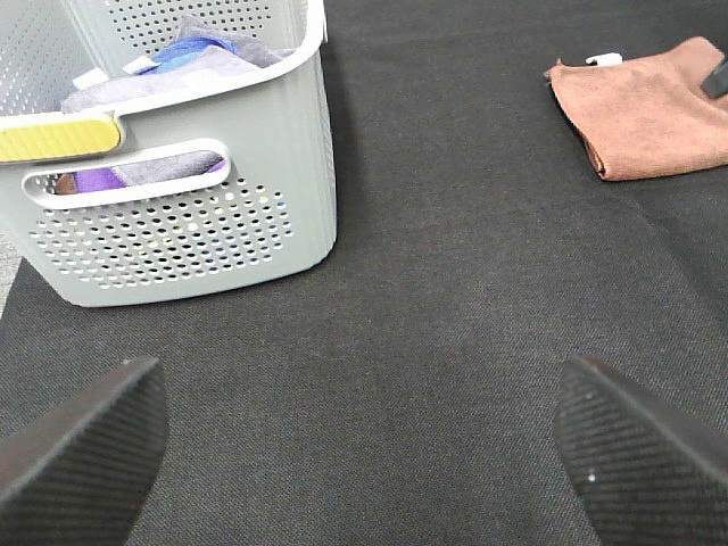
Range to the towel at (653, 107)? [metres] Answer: 0.509 metres.
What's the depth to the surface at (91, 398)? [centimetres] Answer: 9.2 centimetres.
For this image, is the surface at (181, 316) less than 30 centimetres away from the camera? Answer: No.
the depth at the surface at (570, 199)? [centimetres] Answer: 47.1 centimetres.
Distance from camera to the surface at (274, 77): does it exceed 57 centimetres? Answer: No.
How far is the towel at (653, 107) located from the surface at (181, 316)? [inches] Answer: 17.5 inches.
